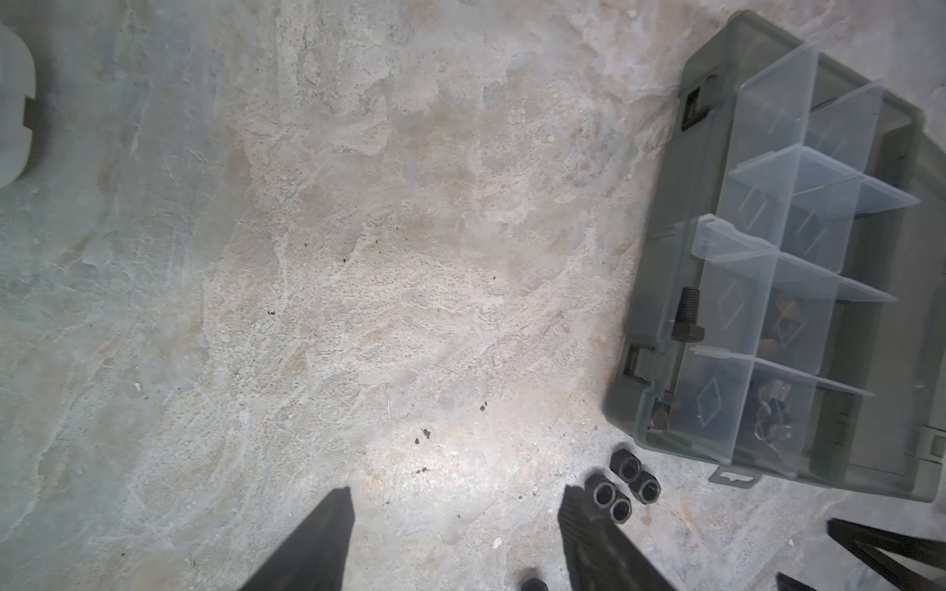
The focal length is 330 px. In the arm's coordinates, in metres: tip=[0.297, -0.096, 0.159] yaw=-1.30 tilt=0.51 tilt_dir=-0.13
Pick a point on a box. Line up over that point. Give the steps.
Box: at (665, 245)
Spot straight below the gripper: (410, 388)
Offset right in the picture ≈ 0.192 m
Offset up in the picture ≈ 0.098 m
Picture right, in the arm's axes = (cos(yaw), sin(yaw)) = (cos(-1.30), sin(-1.30)) = (0.267, -0.964)
Picture up, in the arm's axes = (-sin(yaw), cos(yaw)) = (0.964, 0.267)
Move = offset right × picture right + offset up × picture up = 0.192 × (0.267, -0.964) + 0.098 × (0.964, 0.267) = (0.146, -0.159) m
New position = tip + move = (0.297, -0.096) + (0.146, -0.159) = (0.443, -0.255) m
Distance to move = √(0.146² + (-0.159)²) = 0.216 m
Already lined up (within 0.02 m)? 0.216 ≥ 0.02, so no
